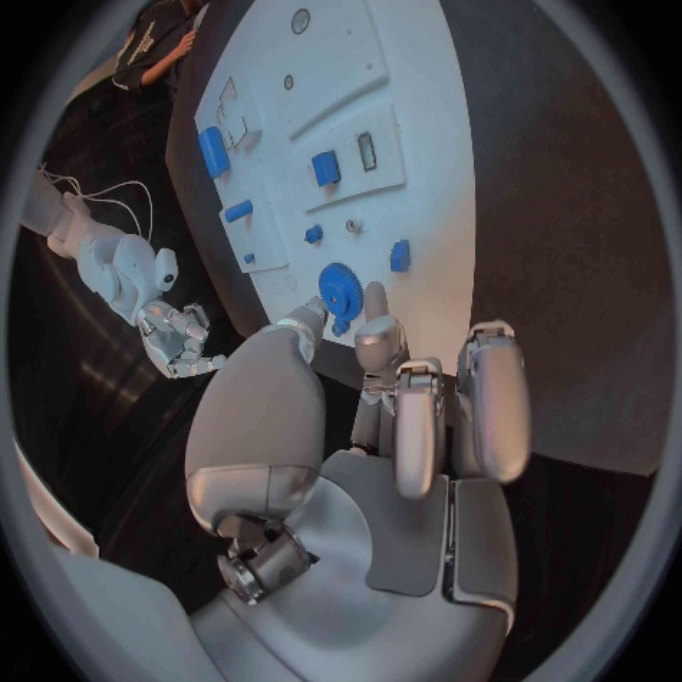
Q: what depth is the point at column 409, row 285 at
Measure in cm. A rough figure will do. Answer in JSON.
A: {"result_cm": 18}
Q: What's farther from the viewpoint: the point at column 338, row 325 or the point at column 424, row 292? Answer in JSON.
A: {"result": "point at column 338, row 325"}
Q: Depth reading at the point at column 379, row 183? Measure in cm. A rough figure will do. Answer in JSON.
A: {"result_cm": 14}
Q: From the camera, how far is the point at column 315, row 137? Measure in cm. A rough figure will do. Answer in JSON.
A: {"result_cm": 15}
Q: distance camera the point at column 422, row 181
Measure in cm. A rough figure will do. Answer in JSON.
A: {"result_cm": 12}
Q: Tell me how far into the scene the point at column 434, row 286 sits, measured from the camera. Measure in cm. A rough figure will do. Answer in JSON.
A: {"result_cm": 16}
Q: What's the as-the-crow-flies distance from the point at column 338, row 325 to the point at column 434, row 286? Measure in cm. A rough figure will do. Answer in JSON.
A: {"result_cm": 12}
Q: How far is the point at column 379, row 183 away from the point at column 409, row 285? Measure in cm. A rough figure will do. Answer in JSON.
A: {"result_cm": 8}
